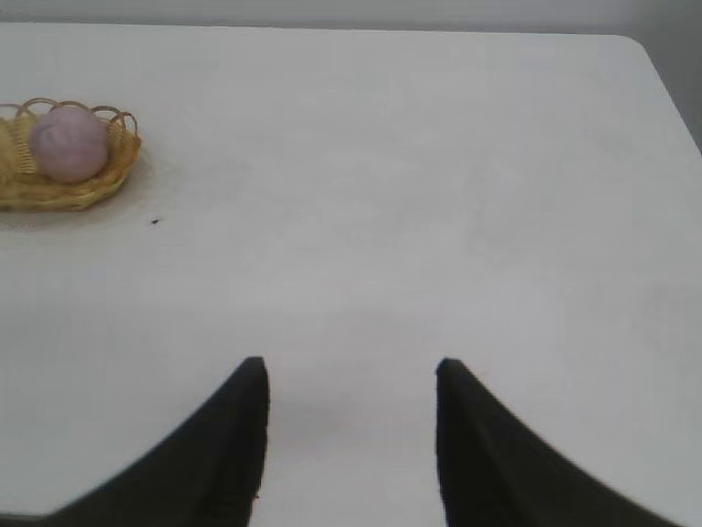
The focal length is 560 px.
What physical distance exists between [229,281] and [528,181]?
0.260 metres

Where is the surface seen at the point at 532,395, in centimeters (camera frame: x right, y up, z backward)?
(10.9, -8.9, -34.8)

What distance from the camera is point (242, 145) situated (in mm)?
518

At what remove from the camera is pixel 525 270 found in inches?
16.27

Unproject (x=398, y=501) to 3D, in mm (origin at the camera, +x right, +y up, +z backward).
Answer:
(24, -136, -309)

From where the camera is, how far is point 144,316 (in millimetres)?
392

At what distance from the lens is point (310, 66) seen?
0.603 meters

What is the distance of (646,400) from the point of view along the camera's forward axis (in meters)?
0.345

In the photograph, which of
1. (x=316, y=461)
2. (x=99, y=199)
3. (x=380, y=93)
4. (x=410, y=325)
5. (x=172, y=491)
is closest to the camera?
(x=172, y=491)

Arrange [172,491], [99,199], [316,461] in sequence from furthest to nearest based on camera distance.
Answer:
[99,199]
[316,461]
[172,491]

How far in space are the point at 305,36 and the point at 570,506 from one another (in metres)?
0.641

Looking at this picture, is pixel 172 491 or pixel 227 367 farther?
pixel 227 367

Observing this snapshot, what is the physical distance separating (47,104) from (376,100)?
0.325m

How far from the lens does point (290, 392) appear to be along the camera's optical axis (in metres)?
0.352

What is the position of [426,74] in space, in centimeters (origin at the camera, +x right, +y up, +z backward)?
(7.4, 18.5, -58.9)

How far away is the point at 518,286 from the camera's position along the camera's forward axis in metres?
0.404

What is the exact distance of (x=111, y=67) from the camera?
23.91 inches

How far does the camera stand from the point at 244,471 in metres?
0.097

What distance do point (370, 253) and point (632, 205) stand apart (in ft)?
0.711

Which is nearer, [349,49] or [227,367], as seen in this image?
[227,367]

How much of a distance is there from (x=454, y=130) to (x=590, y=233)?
16.1 centimetres

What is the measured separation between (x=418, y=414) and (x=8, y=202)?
1.166 feet

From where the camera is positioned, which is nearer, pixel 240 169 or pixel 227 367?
pixel 227 367
